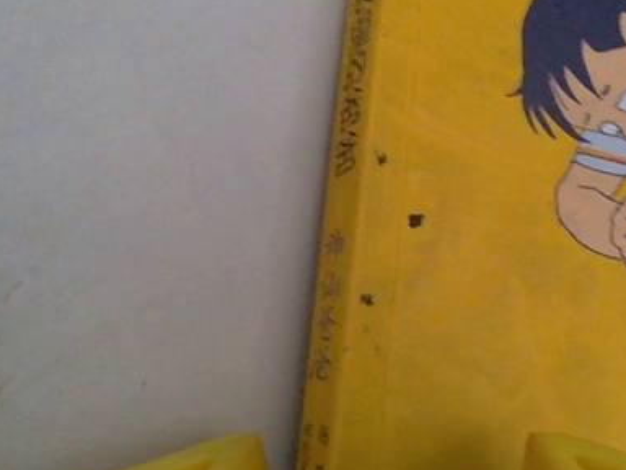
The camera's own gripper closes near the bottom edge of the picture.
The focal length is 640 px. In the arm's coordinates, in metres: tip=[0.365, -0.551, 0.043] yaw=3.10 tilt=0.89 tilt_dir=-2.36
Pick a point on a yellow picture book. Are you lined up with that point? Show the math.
Yellow picture book: at (615, 208)
Spot straight below the gripper: (393, 466)
Error right in the image: about 0.039 m
Error up in the image: about 0.041 m
Image right, in the arm's axes = (cos(yaw), sin(yaw)) = (cos(3.10), sin(3.10)) = (-0.999, 0.042)
Image up, in the arm's axes = (-sin(yaw), cos(yaw)) = (-0.042, -0.999)
Move = error right * image right + error up * image up = 0.039 * (-0.999, 0.042) + 0.041 * (-0.042, -0.999) = (-0.041, -0.039) m
Goal = tip + move = (0.365, -0.551) + (-0.041, -0.039) = (0.324, -0.590) m
Length of the move = sqrt((-0.041)^2 + (-0.039)^2) = 0.057 m
Lined up (within 0.02 m)? 0.057 >= 0.02, so no
